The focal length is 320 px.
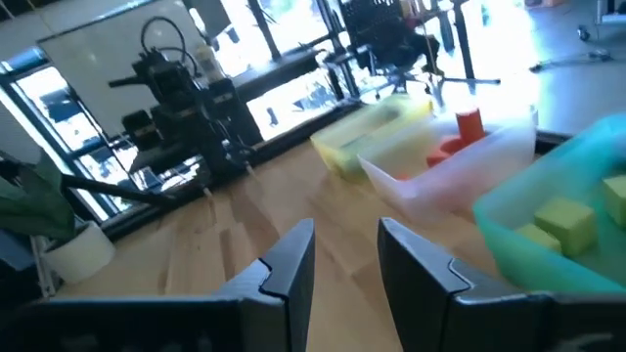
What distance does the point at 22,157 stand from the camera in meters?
0.530

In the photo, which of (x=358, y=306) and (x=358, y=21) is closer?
(x=358, y=306)

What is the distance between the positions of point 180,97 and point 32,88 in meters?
2.756

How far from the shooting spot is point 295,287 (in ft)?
0.220

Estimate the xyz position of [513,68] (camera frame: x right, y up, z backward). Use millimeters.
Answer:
(1950, 1083, -3160)

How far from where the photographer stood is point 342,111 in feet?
2.657

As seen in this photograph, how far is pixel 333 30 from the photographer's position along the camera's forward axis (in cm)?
235.4

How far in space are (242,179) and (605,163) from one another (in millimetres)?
614

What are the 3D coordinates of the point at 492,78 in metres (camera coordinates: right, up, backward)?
(1.739, 0.982, -3.157)

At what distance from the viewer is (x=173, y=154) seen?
592 millimetres

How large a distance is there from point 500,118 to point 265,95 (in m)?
0.839

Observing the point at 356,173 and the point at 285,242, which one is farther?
the point at 356,173

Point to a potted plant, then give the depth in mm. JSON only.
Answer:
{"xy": [59, 225], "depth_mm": 554}

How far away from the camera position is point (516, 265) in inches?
9.33

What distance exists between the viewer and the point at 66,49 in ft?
5.050

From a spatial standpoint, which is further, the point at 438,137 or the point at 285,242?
the point at 438,137

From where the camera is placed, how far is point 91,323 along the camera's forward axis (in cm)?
3.6

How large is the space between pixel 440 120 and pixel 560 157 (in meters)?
0.200
